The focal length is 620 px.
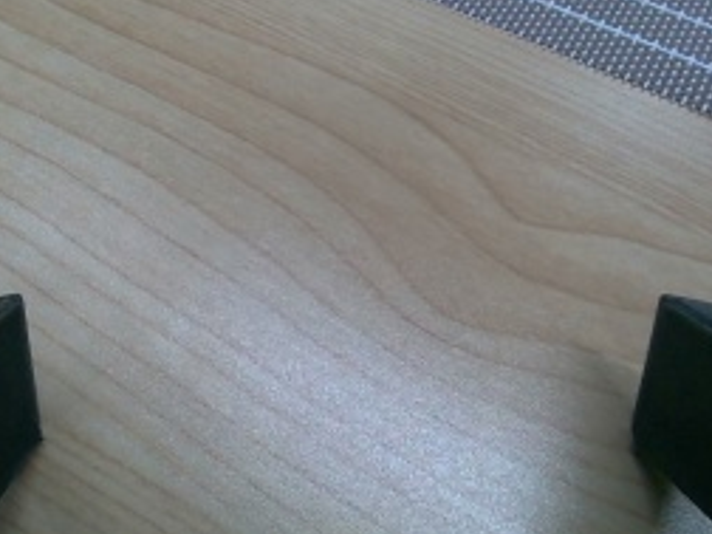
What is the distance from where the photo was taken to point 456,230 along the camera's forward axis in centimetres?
11.6

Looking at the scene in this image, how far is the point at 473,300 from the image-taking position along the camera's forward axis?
10.9cm

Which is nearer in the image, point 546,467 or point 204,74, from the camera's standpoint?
point 546,467

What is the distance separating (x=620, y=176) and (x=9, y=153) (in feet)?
0.389

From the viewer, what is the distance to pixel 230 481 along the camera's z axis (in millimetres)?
91

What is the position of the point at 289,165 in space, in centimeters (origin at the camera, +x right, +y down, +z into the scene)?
(-1.3, -2.0, 11.9)

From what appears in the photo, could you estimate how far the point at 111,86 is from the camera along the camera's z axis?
124 millimetres

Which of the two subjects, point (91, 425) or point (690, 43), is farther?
point (690, 43)

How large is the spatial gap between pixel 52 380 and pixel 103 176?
0.133ft

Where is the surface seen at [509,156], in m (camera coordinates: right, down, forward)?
(0.029, -0.021, 0.125)

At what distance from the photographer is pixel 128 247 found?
107 millimetres

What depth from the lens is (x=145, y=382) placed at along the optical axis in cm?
9.6

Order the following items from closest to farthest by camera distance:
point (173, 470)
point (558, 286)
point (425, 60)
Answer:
point (173, 470)
point (558, 286)
point (425, 60)

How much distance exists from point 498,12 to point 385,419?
9.7cm

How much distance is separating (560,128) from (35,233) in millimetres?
104

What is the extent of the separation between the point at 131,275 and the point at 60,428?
2.8 cm

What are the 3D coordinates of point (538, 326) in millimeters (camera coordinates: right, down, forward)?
(30, 10, 109)

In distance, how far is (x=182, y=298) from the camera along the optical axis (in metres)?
0.104

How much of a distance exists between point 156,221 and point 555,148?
0.079 m

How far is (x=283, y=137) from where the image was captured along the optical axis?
4.80 inches

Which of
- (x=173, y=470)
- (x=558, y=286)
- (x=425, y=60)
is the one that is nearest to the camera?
(x=173, y=470)

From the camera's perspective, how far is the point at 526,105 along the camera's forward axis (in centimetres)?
13.1

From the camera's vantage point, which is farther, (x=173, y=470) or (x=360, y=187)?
(x=360, y=187)
